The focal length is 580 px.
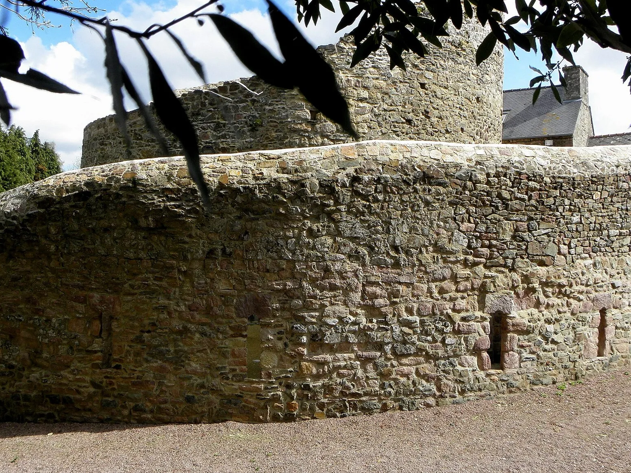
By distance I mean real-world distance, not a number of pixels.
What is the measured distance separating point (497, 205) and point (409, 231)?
44.5 inches

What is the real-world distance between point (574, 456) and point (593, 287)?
2672 mm

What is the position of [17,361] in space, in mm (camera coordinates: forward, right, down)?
(6404, -3329, 1396)

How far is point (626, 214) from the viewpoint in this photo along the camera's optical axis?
767 cm

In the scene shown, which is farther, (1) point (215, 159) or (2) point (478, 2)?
(1) point (215, 159)

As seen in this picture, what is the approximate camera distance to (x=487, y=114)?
1109 cm

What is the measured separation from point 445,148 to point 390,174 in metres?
0.80

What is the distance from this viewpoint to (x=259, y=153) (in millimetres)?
6245

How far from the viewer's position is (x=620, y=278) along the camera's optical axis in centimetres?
769

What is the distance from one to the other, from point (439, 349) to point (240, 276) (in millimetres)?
2344

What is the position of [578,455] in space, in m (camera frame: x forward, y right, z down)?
(5.40, 2.43, 2.03)

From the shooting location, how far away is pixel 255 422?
6.10 meters

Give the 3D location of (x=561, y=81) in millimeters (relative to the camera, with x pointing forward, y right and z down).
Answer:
(3175, 1350, -853)

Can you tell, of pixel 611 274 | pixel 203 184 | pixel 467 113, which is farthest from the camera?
pixel 467 113

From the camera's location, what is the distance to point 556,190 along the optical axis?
6.92m

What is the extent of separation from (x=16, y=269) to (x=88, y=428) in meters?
1.93

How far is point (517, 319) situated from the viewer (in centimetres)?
678

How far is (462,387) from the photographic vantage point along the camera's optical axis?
21.4ft

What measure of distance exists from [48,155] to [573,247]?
26910mm

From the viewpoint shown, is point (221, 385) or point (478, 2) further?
point (221, 385)

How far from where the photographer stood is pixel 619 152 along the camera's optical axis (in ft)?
25.6

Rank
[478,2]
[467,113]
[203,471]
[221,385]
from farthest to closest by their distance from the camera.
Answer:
[467,113]
[221,385]
[203,471]
[478,2]

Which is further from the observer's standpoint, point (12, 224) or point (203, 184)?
point (12, 224)
